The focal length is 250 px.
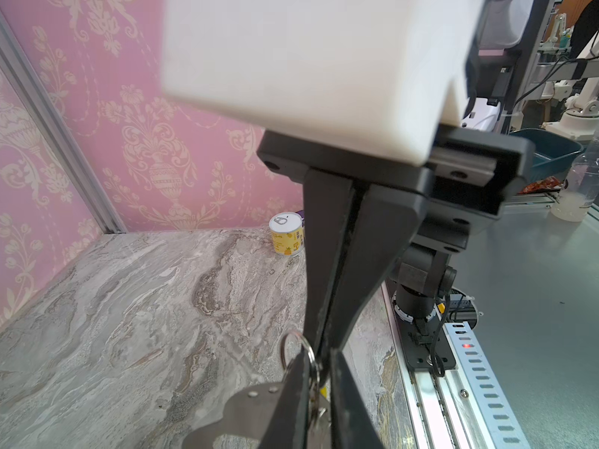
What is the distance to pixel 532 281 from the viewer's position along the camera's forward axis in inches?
17.45

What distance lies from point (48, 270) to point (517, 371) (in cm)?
94.0

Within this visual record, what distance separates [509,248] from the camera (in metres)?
0.513

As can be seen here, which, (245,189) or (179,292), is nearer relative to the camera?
(179,292)

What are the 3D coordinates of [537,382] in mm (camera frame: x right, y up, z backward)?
(329, -204, -325)

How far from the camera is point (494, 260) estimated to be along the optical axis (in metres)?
0.495

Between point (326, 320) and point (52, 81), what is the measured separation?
0.797 m

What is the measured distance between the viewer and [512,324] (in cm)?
39.0

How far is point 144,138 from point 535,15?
75.2cm

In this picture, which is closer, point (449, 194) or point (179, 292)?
point (449, 194)

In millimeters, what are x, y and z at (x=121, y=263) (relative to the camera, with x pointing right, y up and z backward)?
(-412, -85, -629)

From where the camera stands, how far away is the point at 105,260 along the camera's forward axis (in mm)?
646

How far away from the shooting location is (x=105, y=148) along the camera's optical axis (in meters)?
0.665

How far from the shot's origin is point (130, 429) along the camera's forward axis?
0.358 meters

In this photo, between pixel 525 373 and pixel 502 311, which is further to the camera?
pixel 502 311

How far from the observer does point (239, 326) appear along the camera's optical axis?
17.95 inches

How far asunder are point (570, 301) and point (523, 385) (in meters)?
0.202

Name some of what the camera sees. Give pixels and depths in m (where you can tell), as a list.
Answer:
- yellow key (323, 392)
- yellow can (286, 235): 0.555 m
